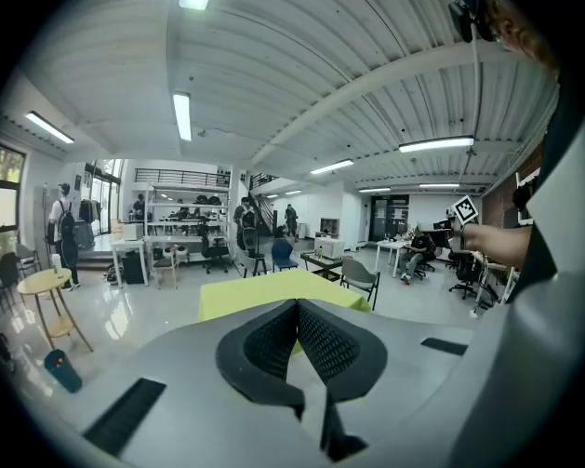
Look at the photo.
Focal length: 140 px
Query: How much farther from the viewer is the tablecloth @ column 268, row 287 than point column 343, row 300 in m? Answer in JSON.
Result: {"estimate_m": 0.14}
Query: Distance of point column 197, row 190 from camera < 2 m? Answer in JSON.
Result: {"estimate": false}
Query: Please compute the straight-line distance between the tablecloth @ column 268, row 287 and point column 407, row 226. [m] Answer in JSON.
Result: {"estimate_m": 7.85}
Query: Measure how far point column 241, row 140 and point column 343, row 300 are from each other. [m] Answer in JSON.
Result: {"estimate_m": 4.07}
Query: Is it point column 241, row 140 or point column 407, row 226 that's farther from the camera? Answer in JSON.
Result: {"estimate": "point column 407, row 226"}
